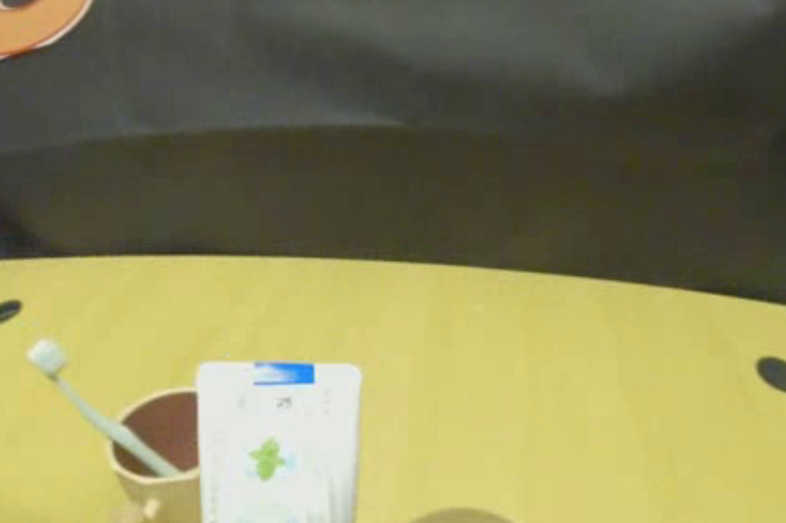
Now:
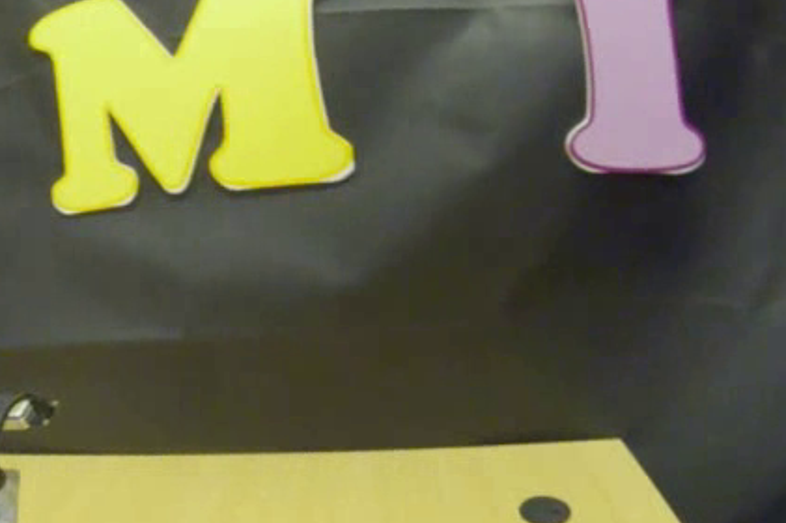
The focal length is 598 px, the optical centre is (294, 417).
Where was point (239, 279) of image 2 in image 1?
[478, 73]
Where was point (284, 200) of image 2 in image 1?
[539, 0]
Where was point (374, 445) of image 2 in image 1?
[599, 277]
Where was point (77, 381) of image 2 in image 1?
[261, 172]
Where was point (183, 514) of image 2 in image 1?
[399, 331]
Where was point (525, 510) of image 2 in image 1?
[761, 370]
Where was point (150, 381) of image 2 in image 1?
[355, 179]
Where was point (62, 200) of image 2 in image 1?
out of view
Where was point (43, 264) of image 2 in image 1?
[226, 45]
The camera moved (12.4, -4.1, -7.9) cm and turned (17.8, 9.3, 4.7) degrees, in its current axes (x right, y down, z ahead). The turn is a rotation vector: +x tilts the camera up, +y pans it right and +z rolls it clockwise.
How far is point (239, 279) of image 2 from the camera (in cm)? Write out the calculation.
Same point in image 1: (478, 73)
Lens distortion: too large to triangulate
Estimated depth ≈ 63.9 cm
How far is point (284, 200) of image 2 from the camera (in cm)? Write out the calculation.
Same point in image 1: (539, 0)
Lens distortion: too large to triangulate
Estimated depth ≈ 59.3 cm
